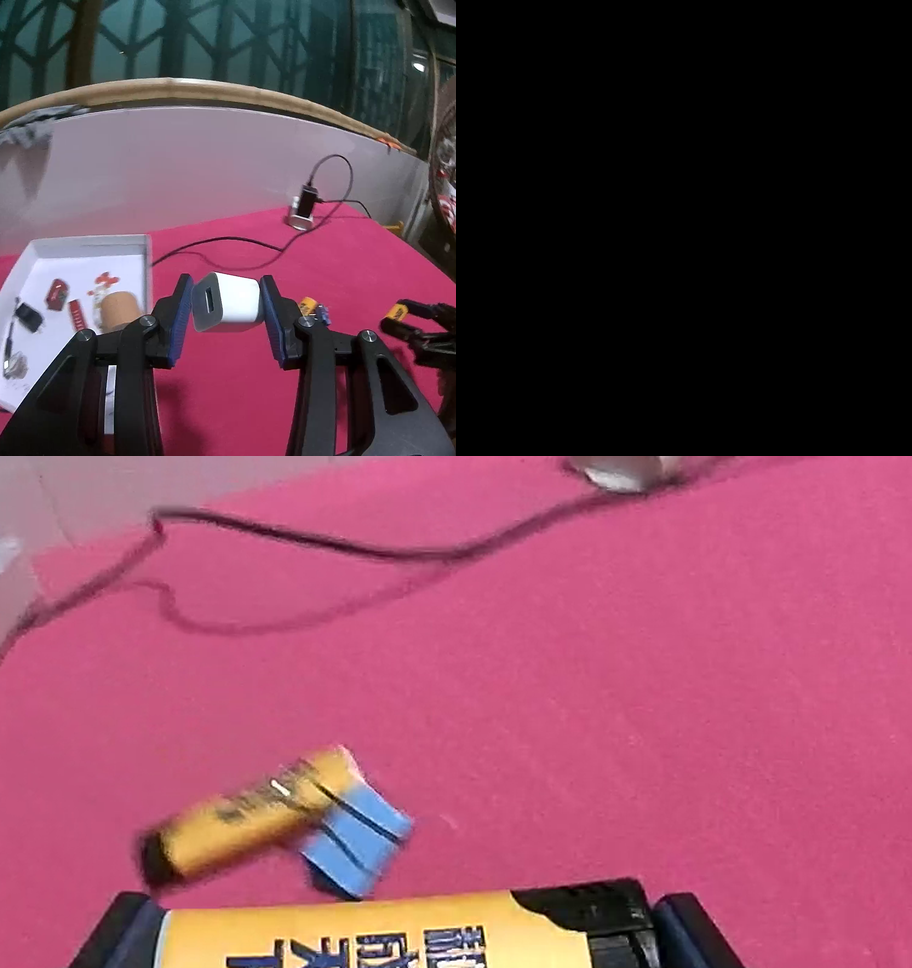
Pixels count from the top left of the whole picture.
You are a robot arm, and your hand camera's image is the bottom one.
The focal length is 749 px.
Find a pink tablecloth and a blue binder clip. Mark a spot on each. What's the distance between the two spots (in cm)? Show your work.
Pink tablecloth: pixel (837, 754), depth ~ 21.1 cm
Blue binder clip: pixel (359, 839), depth ~ 21.8 cm
Difference across the image ~ 15.4 cm
Depth difference = 21.8 - 21.1 = 0.7 cm
Distance = sqrt(difference across the image**2 + depth difference**2) = sqrt(15.4**2 + 0.7**2) = 15.4 cm
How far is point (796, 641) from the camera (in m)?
0.25
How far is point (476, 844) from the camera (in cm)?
22.2
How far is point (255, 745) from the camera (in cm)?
27.8
